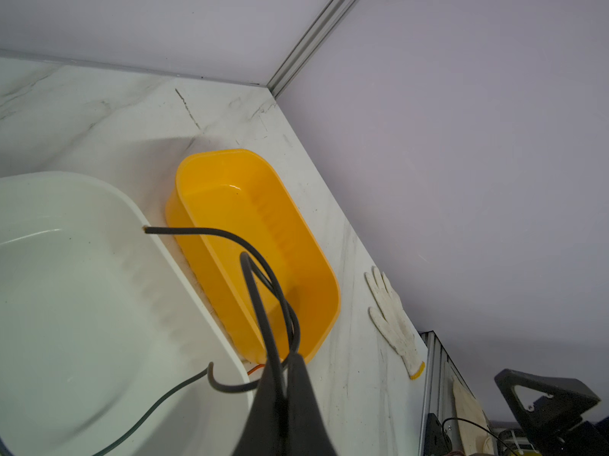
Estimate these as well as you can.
From the look of it, pixel column 226, row 32 is 0.42 m from the camera.
From the lens, pixel column 219, row 97 is about 0.45 m away.
The camera is separated from pixel column 372, row 39 by 0.55 m.
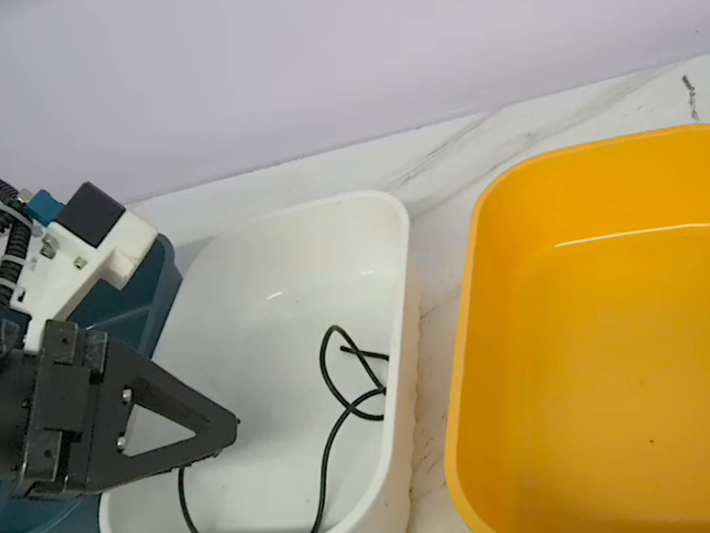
From the look of it, pixel column 269, row 401 is 0.45 m from the camera.
From the lens, pixel column 273, row 407 is about 0.45 m away.
The camera is separated from pixel column 422, row 213 by 0.53 m.
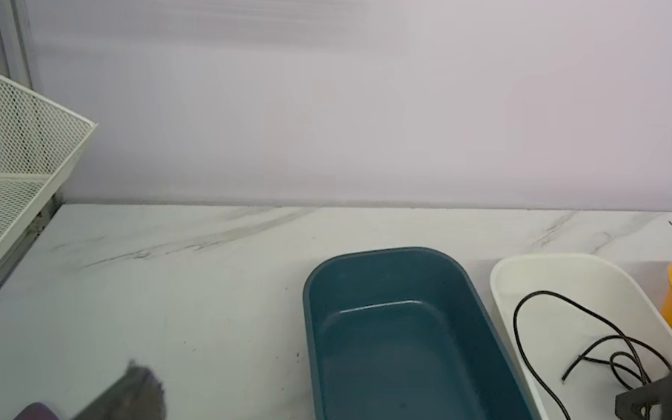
From the look of it, pixel column 493, row 173 is 0.70 m from the camera.
From the lens, pixel column 514, row 101 is about 0.64 m away.
The camera is separated from pixel column 233, row 246 by 0.64 m.
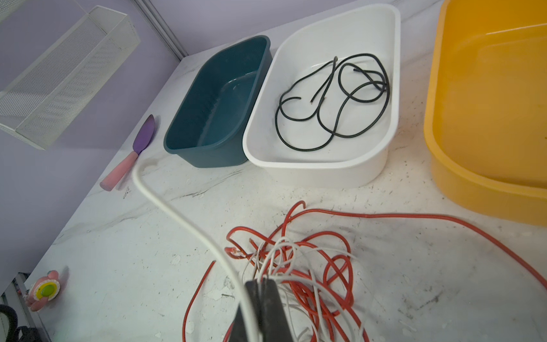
From the look of it, pixel column 484, row 112 is 0.23 m from the camera.
From the lens, pixel column 64, row 177 is about 0.52 m away.
The camera is separated from pixel column 511, row 159 by 0.20 m.
